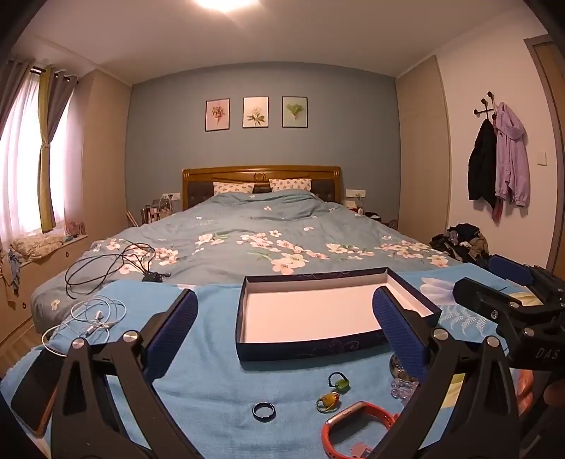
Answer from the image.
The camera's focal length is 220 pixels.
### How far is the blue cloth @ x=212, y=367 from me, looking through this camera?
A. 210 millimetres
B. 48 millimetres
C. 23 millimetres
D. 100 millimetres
A

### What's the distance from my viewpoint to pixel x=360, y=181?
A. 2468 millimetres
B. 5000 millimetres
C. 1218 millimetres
A

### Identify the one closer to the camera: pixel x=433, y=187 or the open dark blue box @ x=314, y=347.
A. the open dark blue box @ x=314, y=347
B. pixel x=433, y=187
A

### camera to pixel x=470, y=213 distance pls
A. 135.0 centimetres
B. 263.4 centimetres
A

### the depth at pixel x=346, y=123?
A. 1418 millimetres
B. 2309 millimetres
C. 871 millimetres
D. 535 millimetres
B

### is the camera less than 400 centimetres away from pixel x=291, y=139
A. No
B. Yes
B

